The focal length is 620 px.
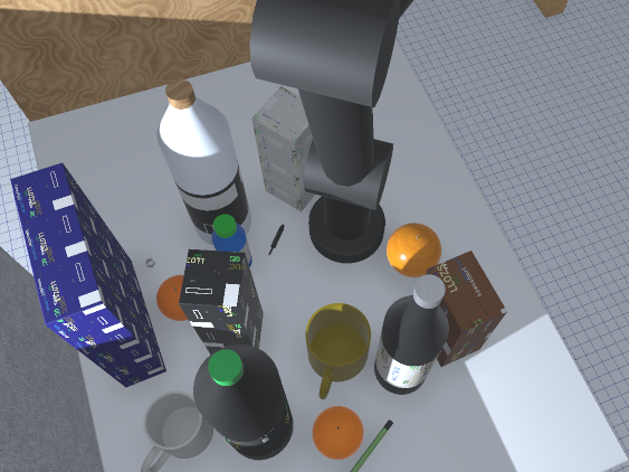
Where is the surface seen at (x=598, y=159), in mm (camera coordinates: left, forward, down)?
(-901, 1929, -243)

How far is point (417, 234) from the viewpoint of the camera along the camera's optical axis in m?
0.890

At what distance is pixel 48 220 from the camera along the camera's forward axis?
0.693 metres

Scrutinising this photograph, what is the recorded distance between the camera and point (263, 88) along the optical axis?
1110 mm

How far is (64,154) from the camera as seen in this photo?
105.7cm

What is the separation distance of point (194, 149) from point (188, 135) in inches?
0.73

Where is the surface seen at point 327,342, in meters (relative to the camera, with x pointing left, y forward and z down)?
(-0.020, 0.894, 0.153)

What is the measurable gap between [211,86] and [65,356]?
812mm

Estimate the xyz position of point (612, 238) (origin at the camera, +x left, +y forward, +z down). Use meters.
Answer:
(-0.889, 1.802, 0.008)

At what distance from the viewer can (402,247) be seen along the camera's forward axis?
0.886m

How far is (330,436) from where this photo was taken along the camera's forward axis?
781 millimetres

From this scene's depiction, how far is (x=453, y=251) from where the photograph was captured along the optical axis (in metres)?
0.958

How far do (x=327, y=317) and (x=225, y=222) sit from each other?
19.2cm

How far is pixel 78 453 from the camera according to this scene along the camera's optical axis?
1.393m

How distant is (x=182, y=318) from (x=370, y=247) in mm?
288

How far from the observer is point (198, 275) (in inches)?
28.44

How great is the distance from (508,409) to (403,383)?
0.168 meters
